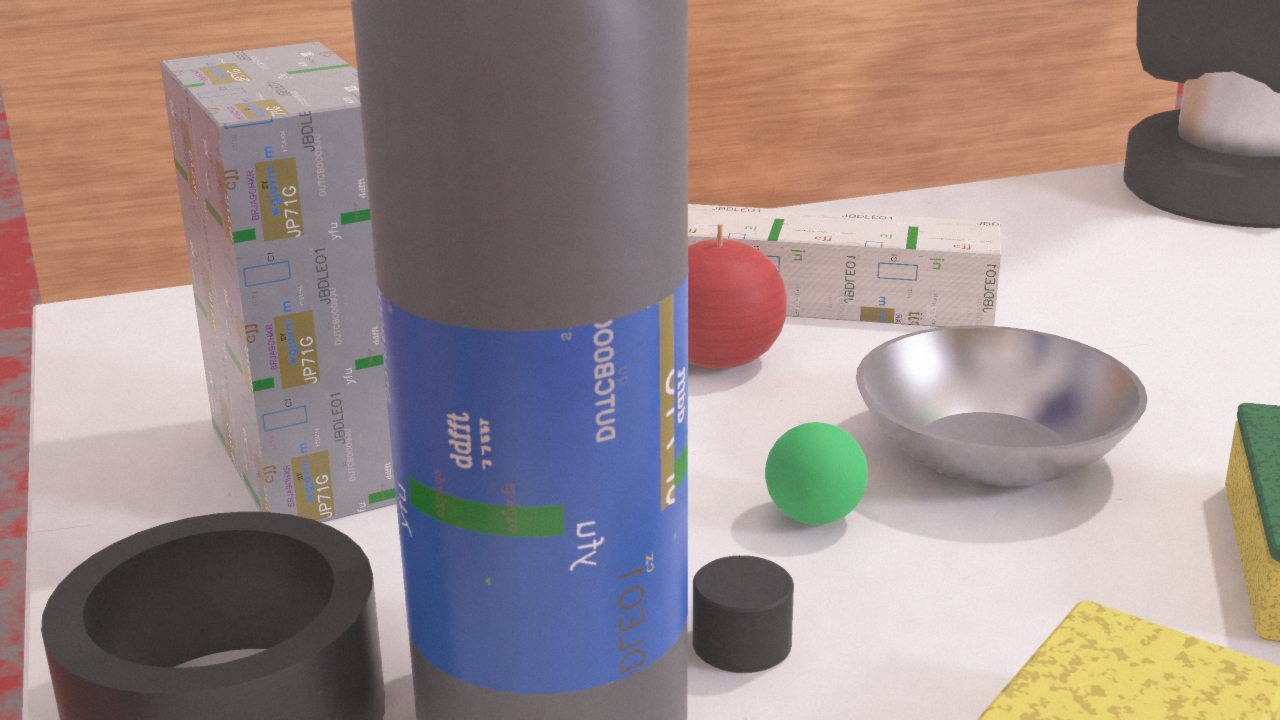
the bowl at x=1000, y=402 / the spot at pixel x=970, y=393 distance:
1.4 cm.
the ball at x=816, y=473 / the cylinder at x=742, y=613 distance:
9.0 cm.
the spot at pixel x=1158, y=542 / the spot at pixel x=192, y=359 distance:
45.0 cm.
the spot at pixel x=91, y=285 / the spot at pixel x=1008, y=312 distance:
61.0 cm.
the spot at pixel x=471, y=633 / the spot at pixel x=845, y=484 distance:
19.2 cm.
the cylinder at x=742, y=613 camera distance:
51.3 cm.
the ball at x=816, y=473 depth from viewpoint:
58.7 cm.
